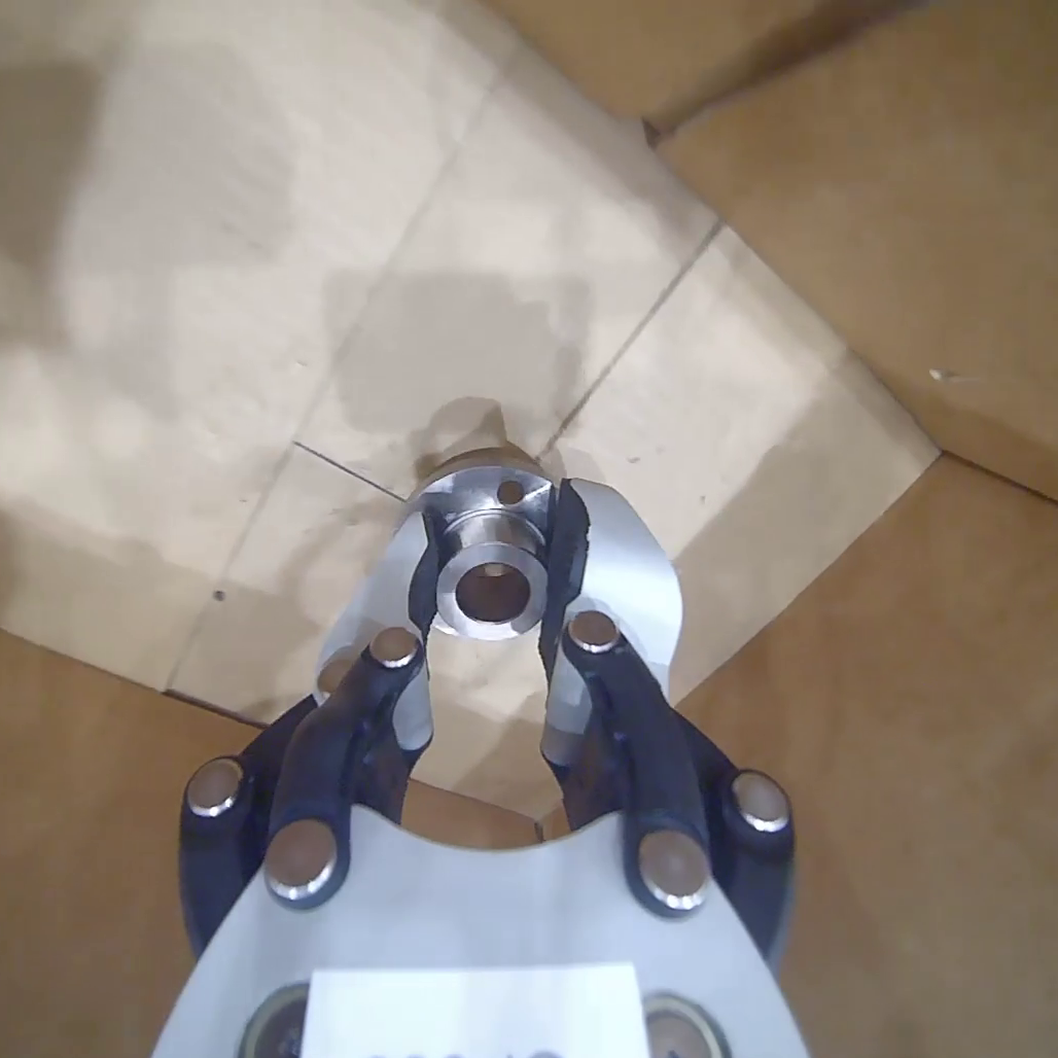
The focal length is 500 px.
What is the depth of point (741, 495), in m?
0.165
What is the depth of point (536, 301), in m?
0.131
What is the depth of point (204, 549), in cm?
14.9
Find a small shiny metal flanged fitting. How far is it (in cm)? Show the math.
Location: (487, 600)
Opposite edges: (480, 450), (480, 639)
Size in the image = 639 - 450 = 189 px
True size ~ 4.9 cm
Distance = focal length * true size / size in the image = 500 * 4.9 / 189 = 13.0 cm
